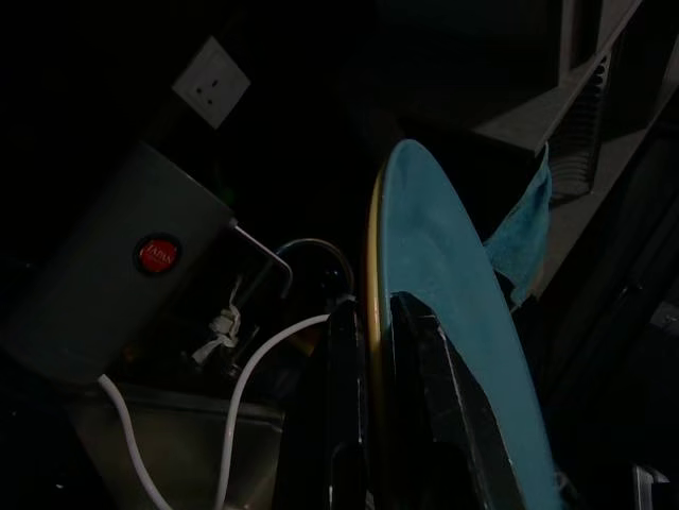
Point 334,380 from point 93,428, distance, in centimeters? Round it.
49 cm
Is point 334,380 further away from the camera than point 86,415? Yes or no?
No
Given 70 cm, is point 93,339 nearer the camera than that? Yes or no?
Yes
How far does the camera sit from point 578,129, in centimeters? Round it.
81 cm
Say which is nearer to the lens: point 93,428 or point 334,421.
Point 334,421
What is the direct line distance between point 222,99 and point 93,339, in centimeters? Round it.
33 cm
What depth would a depth sensor at the camera report for point 222,99, in centimeters? Round it.
56 cm
